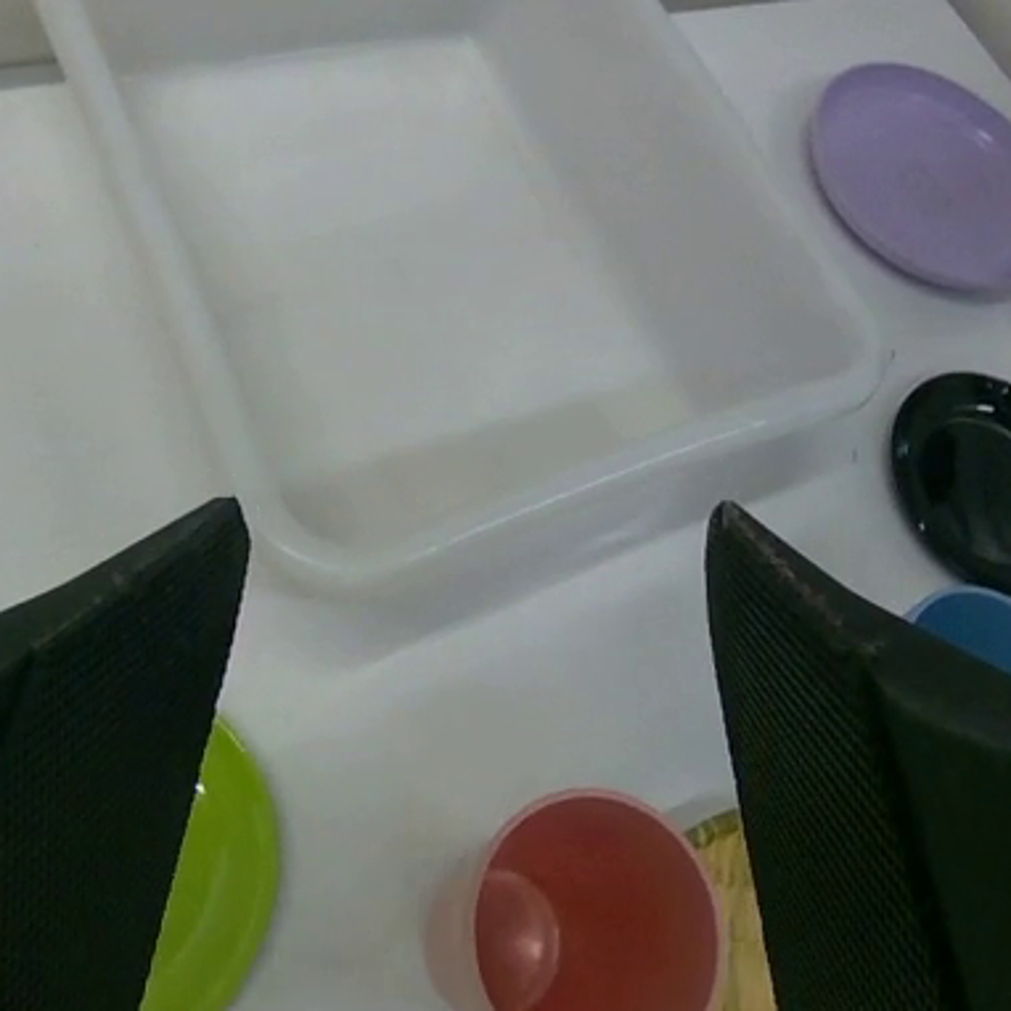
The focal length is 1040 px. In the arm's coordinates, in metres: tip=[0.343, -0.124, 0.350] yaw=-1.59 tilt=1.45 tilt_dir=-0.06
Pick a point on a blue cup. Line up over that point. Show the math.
Blue cup: at (983, 623)
Going straight down, the gripper lands at: (276, 857)
Gap right in the picture ≈ 0.279 m
Gap up in the picture ≈ 0.091 m
Picture right, in the arm's axes = (cos(yaw), sin(yaw)) = (cos(-1.59), sin(-1.59)) = (-0.019, -1.000)
Picture up, in the arm's axes = (-sin(yaw), cos(yaw)) = (1.000, -0.019)
Move = gap right × picture right + gap up × picture up = 0.279 × (-0.019, -1.000) + 0.091 × (1.000, -0.019) = (0.086, -0.281) m
Target = tip + move = (0.343, -0.124) + (0.086, -0.281) = (0.429, -0.405) m
Distance to move = √(0.086² + (-0.281)²) = 0.294 m
Lined up before the move (within 0.02 m)? 0.294 ≥ 0.02, so no
